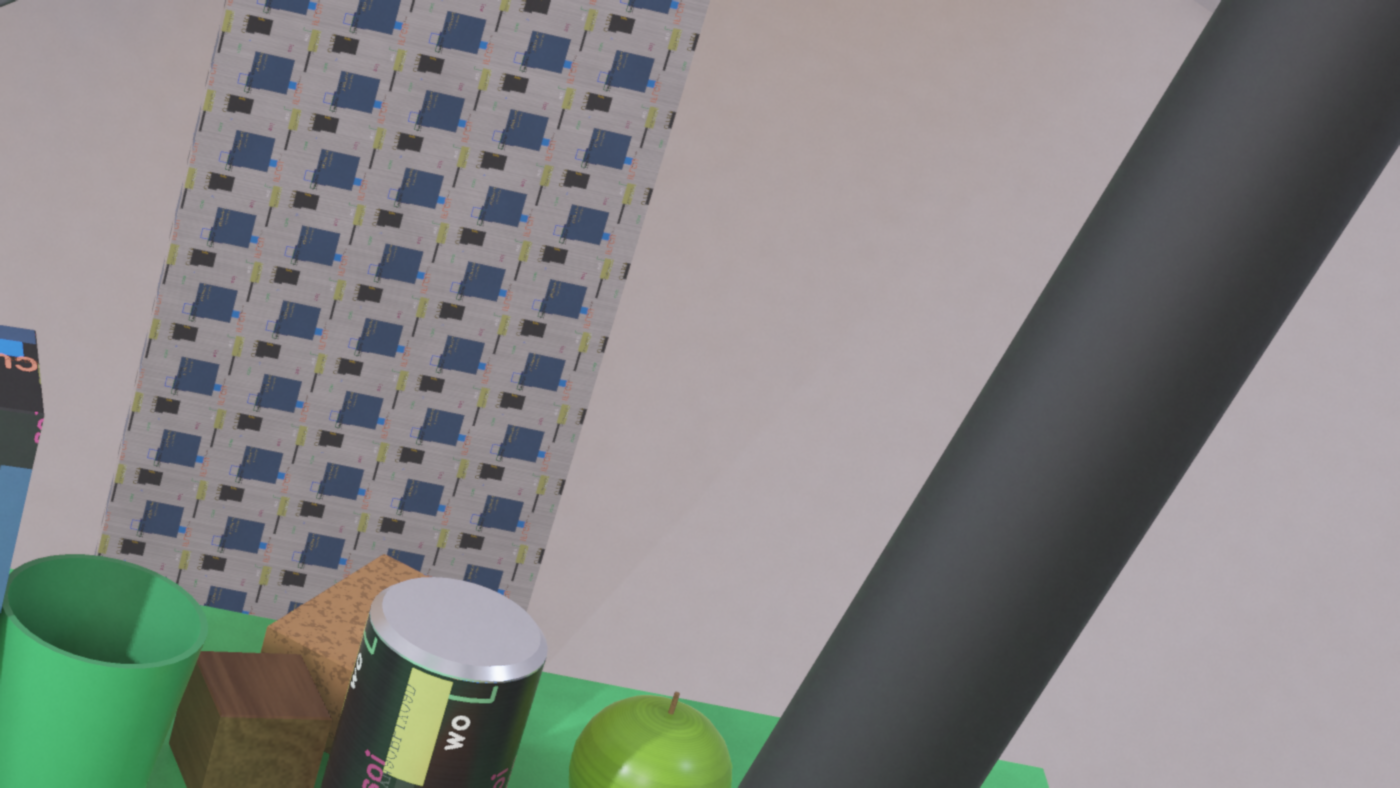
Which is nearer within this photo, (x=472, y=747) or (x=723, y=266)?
(x=472, y=747)

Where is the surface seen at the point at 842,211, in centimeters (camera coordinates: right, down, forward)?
(17.9, -22.9, 443.6)

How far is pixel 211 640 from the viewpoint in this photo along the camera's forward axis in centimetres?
157.4

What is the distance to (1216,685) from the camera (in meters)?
3.582

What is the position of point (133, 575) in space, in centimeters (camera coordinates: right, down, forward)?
(-22.6, 7.2, 140.8)

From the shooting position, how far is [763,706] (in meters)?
3.290

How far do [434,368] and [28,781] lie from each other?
1.603 m

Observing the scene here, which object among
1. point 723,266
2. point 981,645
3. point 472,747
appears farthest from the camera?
point 723,266

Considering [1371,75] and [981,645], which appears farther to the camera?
[981,645]

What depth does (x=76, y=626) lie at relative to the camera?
1.413 m

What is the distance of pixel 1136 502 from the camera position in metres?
1.035

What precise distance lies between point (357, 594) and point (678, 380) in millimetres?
2314

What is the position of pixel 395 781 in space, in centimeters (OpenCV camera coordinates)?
(-12.2, 15.6, 142.0)

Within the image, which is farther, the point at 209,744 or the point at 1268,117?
the point at 209,744

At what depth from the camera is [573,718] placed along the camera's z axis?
1.602 meters

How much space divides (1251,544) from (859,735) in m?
2.884

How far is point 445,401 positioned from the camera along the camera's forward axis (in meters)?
2.980

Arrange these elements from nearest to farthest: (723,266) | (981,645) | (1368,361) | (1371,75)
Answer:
1. (1371,75)
2. (981,645)
3. (723,266)
4. (1368,361)

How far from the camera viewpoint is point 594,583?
11.183ft

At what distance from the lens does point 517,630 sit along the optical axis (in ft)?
4.707

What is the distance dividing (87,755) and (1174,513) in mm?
2668

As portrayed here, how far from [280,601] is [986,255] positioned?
1.602 meters

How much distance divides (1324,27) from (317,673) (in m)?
0.676
